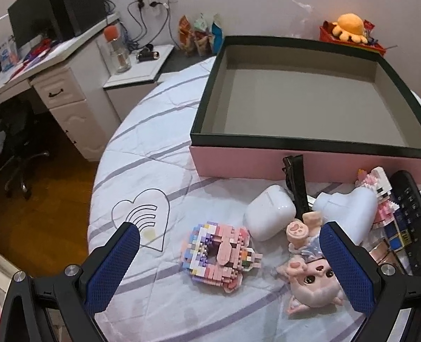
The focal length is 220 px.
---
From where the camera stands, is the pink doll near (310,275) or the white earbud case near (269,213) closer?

pink doll

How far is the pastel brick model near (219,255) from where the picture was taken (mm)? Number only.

154

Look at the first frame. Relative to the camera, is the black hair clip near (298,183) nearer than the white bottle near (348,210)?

No.

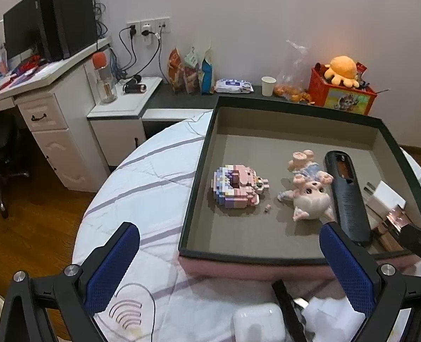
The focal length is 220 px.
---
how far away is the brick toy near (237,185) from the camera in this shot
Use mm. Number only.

239

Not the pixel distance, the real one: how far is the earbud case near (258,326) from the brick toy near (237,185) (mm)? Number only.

149

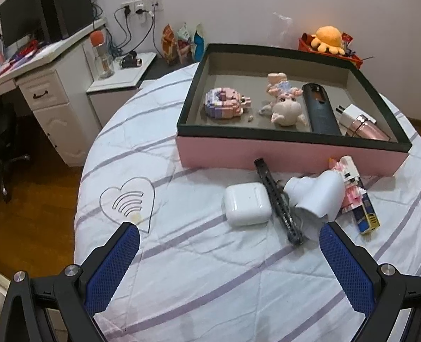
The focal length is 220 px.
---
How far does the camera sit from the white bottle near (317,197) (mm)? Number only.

163

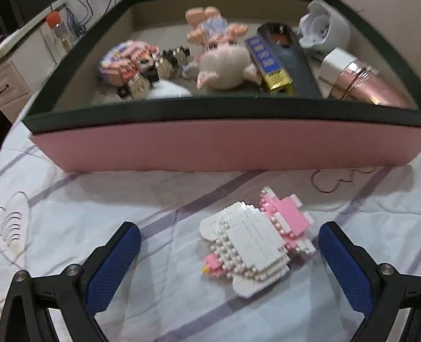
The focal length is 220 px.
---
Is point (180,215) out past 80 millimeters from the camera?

Yes.

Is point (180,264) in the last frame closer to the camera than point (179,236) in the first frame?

Yes.

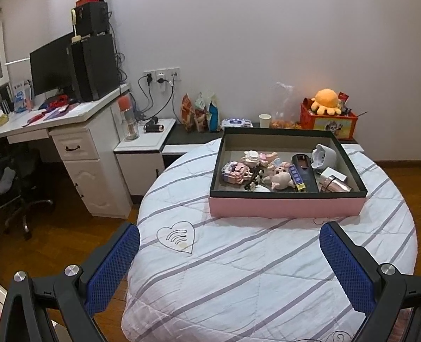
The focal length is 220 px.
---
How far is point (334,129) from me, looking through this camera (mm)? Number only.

1120

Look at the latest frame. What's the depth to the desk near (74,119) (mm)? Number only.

902

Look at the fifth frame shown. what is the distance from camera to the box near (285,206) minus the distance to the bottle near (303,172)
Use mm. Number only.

-83

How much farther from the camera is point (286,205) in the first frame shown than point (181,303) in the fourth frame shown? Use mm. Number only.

64

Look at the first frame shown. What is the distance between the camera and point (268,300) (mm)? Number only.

147

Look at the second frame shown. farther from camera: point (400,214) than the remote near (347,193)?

No.

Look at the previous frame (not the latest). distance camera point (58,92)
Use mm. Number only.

126

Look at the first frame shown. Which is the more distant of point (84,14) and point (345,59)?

point (84,14)

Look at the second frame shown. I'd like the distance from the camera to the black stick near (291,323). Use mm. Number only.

144

